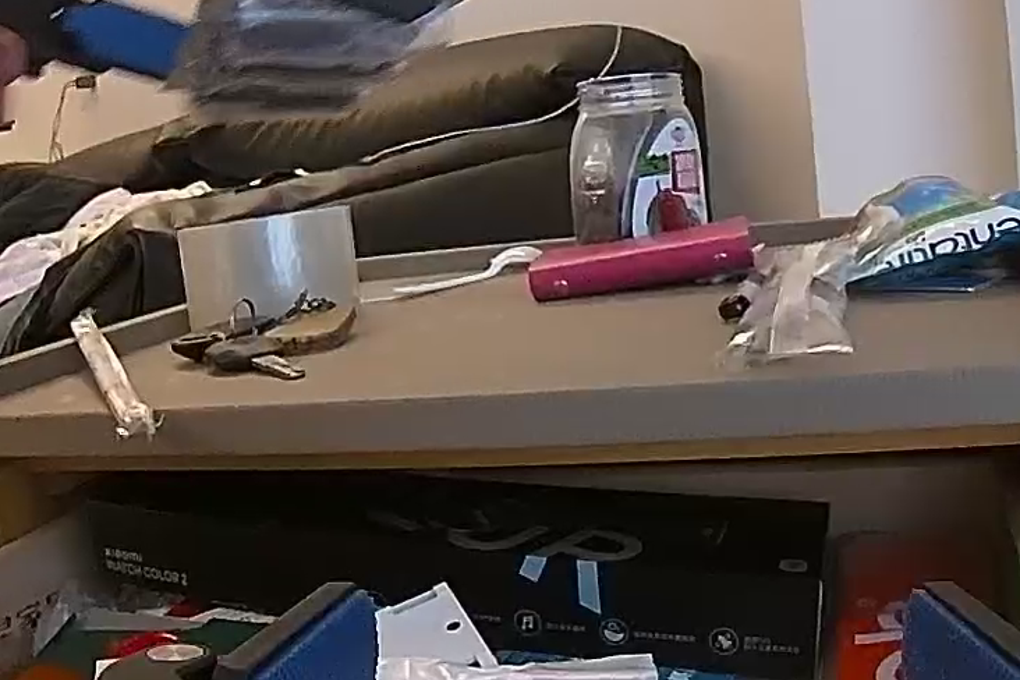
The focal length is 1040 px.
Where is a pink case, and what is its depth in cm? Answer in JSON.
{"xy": [716, 250], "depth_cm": 47.2}
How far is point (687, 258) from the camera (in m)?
0.474
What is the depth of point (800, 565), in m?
0.321
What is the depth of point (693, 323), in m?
0.376
